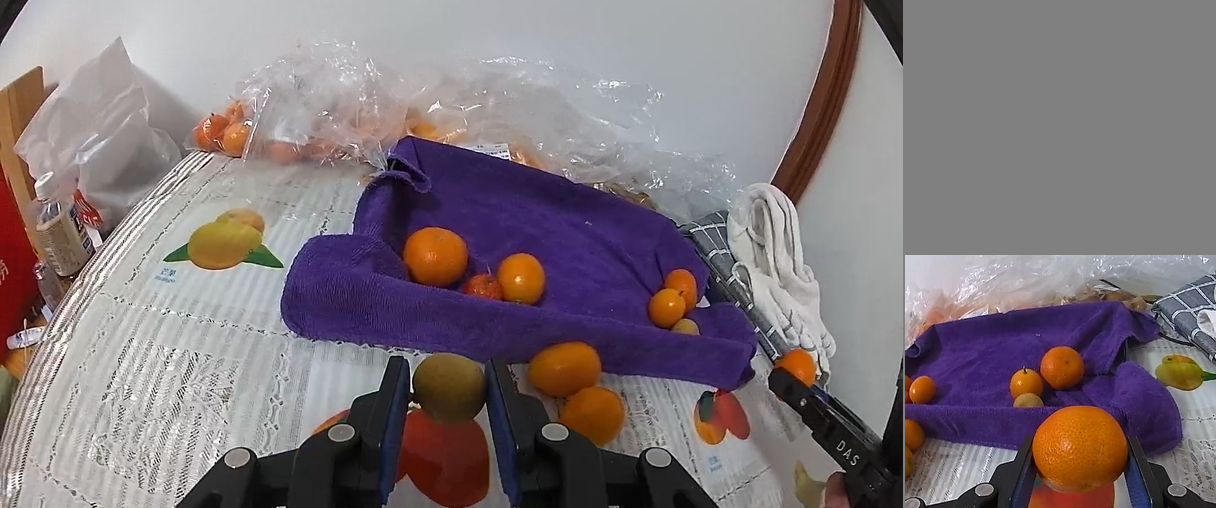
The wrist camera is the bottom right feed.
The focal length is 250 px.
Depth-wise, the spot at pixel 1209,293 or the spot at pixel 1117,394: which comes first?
the spot at pixel 1117,394
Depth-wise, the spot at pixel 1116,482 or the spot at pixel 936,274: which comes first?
the spot at pixel 1116,482
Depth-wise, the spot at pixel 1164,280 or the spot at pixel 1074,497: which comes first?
the spot at pixel 1074,497
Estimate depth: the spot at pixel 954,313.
0.398 metres
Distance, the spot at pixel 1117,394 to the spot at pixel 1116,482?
0.062 metres
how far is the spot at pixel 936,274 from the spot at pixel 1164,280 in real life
0.450 metres
